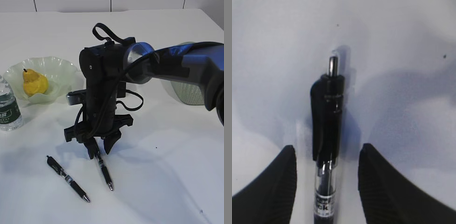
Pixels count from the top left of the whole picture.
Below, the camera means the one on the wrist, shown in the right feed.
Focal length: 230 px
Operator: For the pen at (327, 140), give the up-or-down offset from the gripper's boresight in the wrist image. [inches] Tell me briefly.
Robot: Roughly 0.4 in up.
